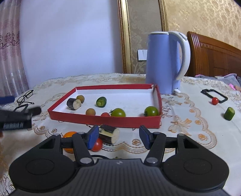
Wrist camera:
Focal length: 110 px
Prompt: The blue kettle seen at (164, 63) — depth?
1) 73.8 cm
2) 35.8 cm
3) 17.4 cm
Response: 2)

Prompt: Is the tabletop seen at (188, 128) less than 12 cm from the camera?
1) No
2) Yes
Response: 1)

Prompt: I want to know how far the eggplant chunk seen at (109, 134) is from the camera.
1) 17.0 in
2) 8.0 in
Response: 2)

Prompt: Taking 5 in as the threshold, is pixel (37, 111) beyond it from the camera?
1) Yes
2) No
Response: 1)

